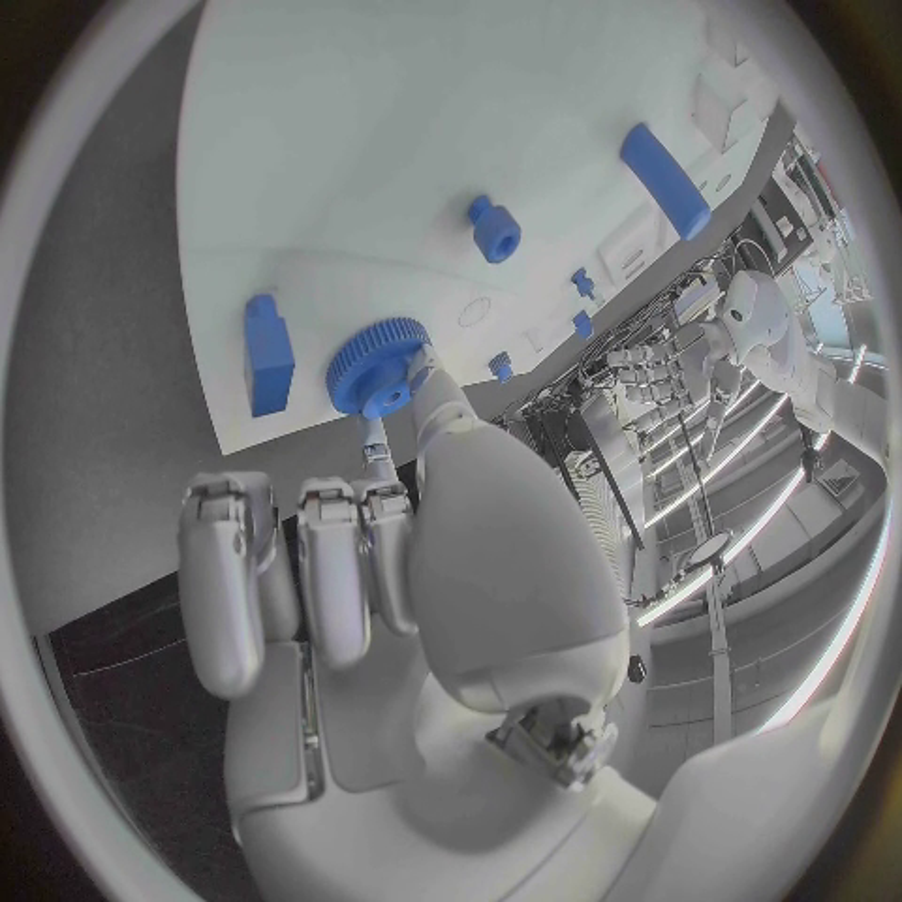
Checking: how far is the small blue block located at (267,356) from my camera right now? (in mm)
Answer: Roughly 59 millimeters from the viewpoint.
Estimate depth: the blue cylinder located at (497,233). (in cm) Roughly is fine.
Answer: It's roughly 6 centimeters from the lens.
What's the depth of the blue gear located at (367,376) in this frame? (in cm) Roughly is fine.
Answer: The depth is 12 centimeters.
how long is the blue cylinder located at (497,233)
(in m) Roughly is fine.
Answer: 0.02 meters.
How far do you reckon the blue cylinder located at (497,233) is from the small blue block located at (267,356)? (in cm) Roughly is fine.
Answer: That's roughly 7 centimeters.
